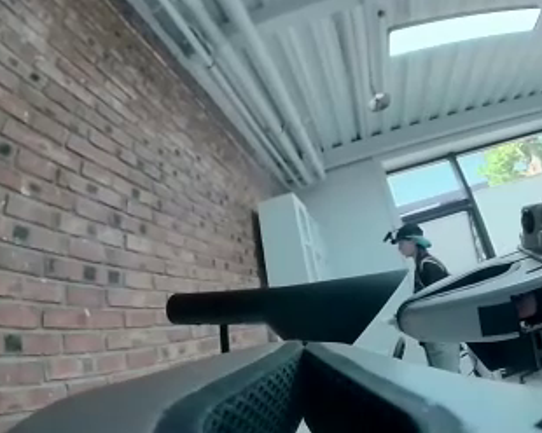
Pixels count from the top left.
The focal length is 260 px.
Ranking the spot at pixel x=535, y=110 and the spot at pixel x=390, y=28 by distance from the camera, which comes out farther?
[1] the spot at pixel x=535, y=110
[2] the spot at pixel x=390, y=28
1

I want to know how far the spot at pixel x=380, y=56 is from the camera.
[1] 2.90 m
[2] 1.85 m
2

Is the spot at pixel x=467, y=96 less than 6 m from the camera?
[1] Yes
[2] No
1

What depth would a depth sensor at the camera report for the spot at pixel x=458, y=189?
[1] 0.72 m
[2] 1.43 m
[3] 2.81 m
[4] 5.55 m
3

